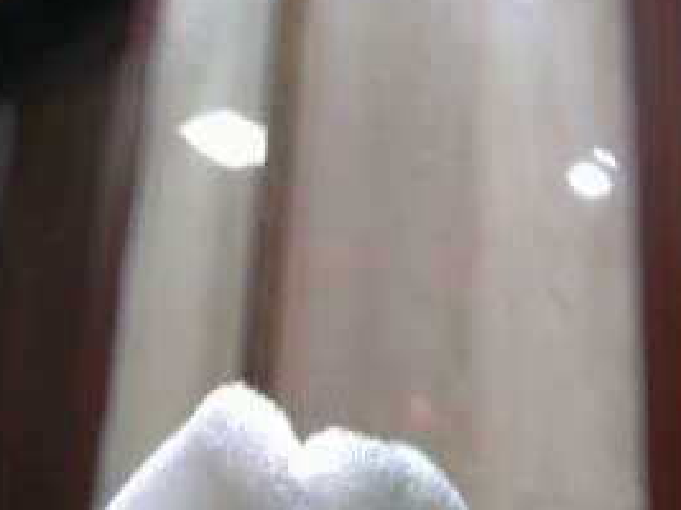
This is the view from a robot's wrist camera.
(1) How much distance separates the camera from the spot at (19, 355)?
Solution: 1.457 metres
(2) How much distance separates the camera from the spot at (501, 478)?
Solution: 0.826 metres
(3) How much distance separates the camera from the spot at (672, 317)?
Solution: 0.746 metres
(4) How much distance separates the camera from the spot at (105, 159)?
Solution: 1.419 metres
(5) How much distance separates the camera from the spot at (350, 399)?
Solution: 0.948 metres
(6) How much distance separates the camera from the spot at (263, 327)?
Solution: 0.896 metres
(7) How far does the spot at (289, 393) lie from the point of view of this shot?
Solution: 0.993 metres
